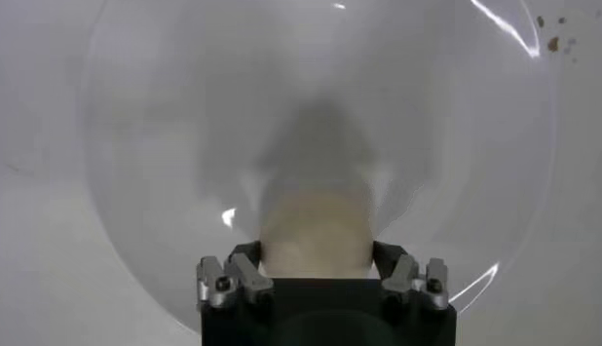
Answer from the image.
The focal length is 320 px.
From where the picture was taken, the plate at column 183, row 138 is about 22.7 centimetres away.
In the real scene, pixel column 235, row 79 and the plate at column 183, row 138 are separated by 5.5 centimetres, point to point.
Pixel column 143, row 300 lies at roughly 23.7 centimetres from the camera.
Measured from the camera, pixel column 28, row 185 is 22.5 centimetres away.
